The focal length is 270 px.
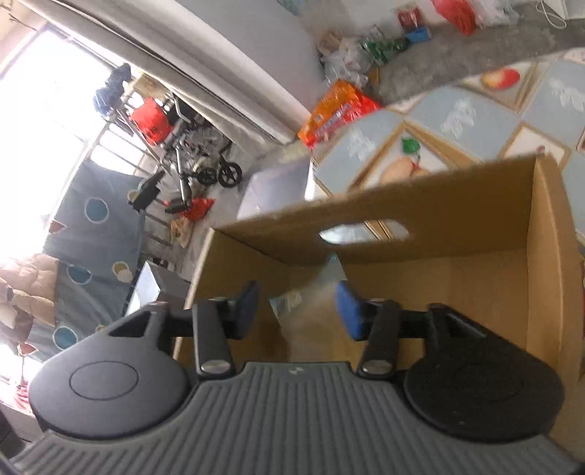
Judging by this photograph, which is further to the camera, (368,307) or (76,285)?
(76,285)

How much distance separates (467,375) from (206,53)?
1.582m

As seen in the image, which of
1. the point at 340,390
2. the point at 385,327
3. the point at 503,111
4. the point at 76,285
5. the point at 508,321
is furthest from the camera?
the point at 76,285

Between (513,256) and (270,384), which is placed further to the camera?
(513,256)

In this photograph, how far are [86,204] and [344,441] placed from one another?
2.340 m

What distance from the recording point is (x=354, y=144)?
313 mm

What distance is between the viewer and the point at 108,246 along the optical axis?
1.763m

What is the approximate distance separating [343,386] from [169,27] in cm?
158.4

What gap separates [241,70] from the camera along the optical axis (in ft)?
4.255

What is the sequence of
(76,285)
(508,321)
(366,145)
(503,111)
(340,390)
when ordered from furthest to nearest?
(76,285) → (366,145) → (503,111) → (508,321) → (340,390)

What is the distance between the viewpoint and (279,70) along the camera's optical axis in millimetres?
1313

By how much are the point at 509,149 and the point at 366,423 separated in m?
0.240

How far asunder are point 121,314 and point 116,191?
3.222 feet

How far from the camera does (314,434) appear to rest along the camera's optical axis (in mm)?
39

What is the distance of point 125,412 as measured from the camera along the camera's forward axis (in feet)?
0.124

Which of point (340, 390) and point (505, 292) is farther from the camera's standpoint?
point (505, 292)

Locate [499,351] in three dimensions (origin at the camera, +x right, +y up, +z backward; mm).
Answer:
(55, -33, -54)

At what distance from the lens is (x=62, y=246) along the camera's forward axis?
1479mm

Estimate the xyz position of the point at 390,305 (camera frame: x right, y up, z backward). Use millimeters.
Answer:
(32, -27, -89)

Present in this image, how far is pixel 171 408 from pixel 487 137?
0.275m

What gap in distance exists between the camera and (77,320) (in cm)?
146.9

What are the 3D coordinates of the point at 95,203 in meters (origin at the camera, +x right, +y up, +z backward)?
(-1.598, 0.202, -1.730)

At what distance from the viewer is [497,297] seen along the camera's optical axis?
152 millimetres
